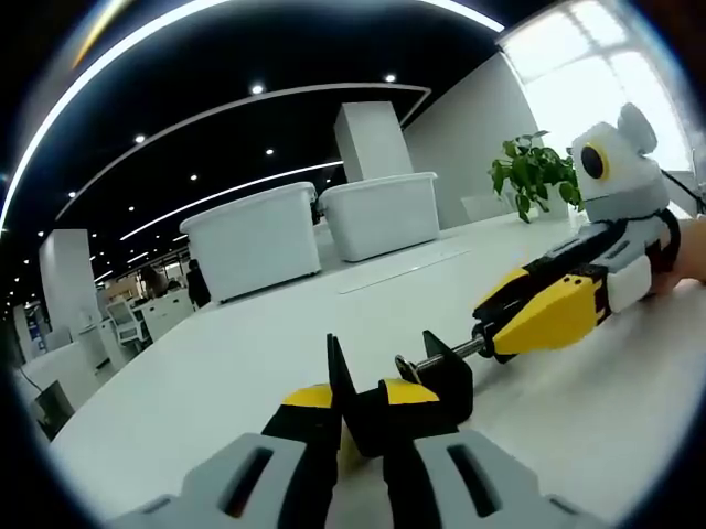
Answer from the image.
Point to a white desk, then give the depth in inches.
221,376, 7 inches
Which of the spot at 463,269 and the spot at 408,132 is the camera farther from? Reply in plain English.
The spot at 408,132, it's more distant.
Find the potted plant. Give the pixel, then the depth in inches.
535,171, 22 inches
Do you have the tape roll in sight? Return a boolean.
false
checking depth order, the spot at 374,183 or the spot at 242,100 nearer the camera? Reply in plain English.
The spot at 374,183 is closer.
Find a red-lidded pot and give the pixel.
I can't find the red-lidded pot in this picture.
